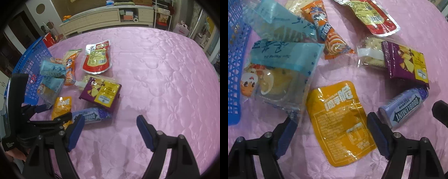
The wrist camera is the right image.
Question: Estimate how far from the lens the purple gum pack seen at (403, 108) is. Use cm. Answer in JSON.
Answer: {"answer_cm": 9.7}

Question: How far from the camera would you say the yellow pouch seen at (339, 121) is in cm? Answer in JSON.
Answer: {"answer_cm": 10.2}

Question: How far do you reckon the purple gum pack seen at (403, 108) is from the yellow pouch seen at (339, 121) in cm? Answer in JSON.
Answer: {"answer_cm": 6.7}

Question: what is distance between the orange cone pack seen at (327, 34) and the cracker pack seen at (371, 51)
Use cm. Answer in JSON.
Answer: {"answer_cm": 5.3}

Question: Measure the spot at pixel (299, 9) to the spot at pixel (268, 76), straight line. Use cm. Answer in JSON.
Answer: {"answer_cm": 12.0}

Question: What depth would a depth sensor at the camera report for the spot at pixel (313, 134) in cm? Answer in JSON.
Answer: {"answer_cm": 10.3}

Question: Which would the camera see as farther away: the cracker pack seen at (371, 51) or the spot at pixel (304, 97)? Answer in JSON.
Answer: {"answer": "cracker pack seen at (371, 51)"}

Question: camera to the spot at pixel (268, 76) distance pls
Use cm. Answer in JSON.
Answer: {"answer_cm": 8.4}

